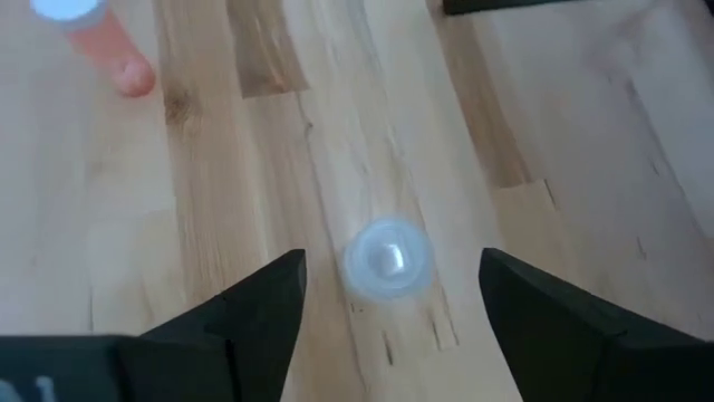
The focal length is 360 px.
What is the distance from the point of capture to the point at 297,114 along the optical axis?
21.6 cm

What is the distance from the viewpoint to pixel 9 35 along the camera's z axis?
0.208 metres

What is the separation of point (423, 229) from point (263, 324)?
147mm

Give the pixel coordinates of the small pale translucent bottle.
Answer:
(384, 259)

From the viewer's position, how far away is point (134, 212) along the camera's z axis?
0.624ft

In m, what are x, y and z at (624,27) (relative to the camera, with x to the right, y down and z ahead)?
(0.197, -0.133, 0.266)

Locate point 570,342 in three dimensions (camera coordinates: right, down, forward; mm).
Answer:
(39, 26, 66)

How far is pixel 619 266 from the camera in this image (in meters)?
0.213

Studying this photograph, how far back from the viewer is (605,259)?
0.214 metres

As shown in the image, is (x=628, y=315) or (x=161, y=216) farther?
(x=161, y=216)

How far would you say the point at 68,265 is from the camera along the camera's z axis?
0.590 ft

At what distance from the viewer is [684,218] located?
22.7 cm

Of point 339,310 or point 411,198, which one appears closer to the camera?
point 339,310

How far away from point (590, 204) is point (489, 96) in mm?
94

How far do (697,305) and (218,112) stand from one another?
12.12 inches

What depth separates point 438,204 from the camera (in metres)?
0.211

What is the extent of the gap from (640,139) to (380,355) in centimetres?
22.4
